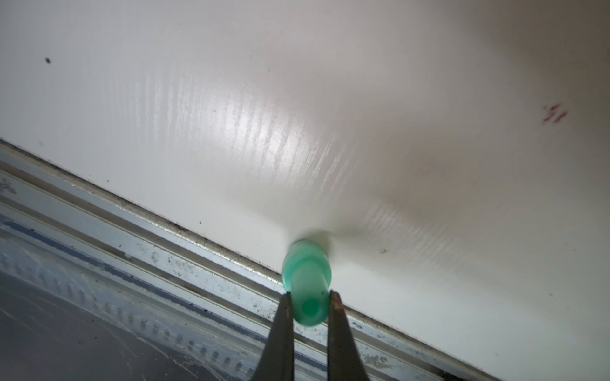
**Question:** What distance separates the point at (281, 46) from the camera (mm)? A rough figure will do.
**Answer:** 89 mm.

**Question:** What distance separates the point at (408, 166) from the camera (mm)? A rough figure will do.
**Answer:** 101 mm.

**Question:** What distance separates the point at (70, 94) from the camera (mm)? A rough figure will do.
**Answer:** 110 mm.

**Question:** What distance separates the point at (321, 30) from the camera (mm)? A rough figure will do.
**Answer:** 85 mm.

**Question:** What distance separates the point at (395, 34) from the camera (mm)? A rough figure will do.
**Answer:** 82 mm.

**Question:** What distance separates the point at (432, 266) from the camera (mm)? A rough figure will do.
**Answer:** 121 mm.

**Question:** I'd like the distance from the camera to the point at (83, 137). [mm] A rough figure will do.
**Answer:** 119 mm.

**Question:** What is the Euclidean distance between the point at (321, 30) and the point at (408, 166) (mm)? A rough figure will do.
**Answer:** 66 mm.

